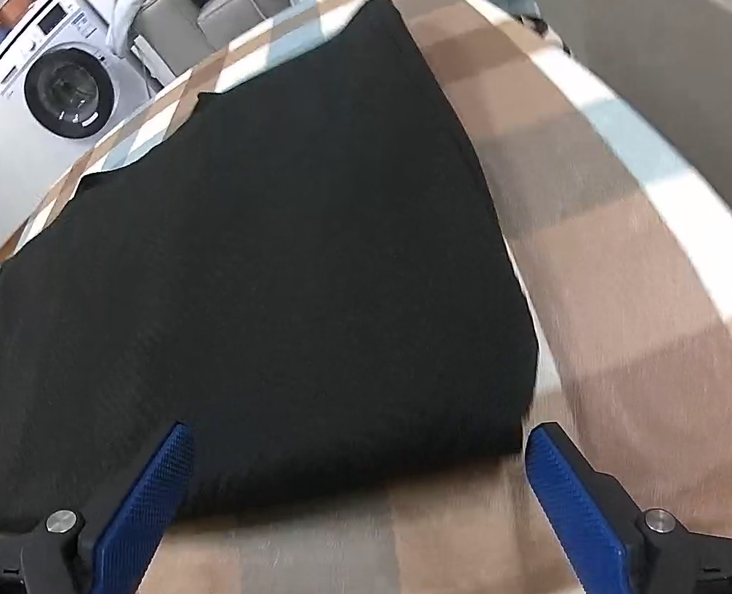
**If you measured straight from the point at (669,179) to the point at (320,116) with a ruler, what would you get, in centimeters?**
~19.0 centimeters

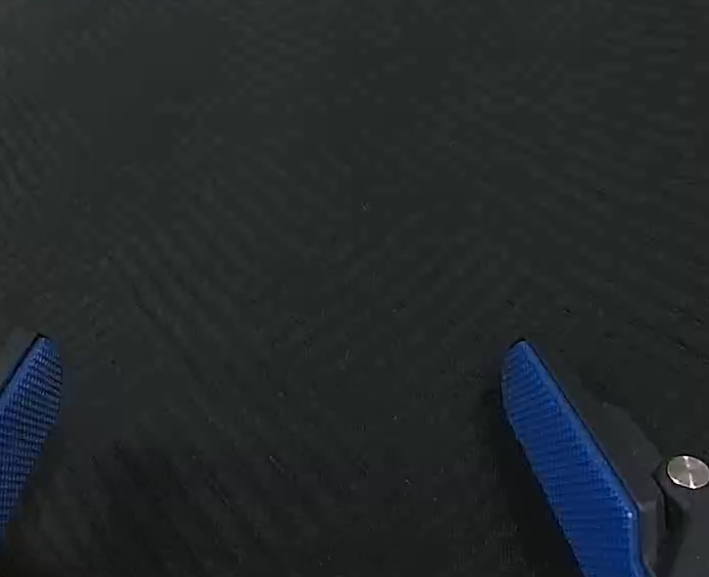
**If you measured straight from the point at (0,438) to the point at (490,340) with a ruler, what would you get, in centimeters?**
~9.3 centimeters

